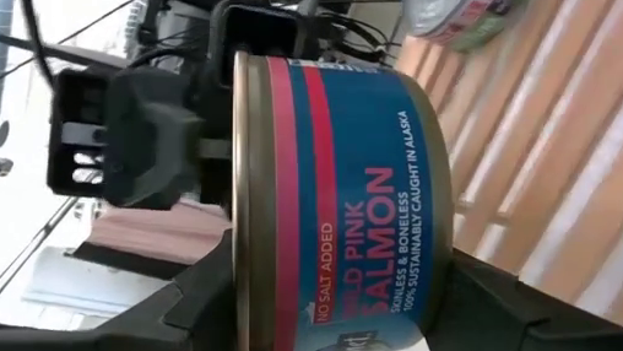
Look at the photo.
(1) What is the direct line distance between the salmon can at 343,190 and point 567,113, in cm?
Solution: Approximately 14.1 cm.
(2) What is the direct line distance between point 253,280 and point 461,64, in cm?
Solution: Approximately 22.1 cm.
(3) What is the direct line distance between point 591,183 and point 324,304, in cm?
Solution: Approximately 12.8 cm.
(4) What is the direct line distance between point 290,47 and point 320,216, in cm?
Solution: Approximately 16.4 cm.
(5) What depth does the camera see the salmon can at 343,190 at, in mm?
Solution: I'd estimate 77 mm.
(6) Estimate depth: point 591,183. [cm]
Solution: 15.3 cm from the camera.
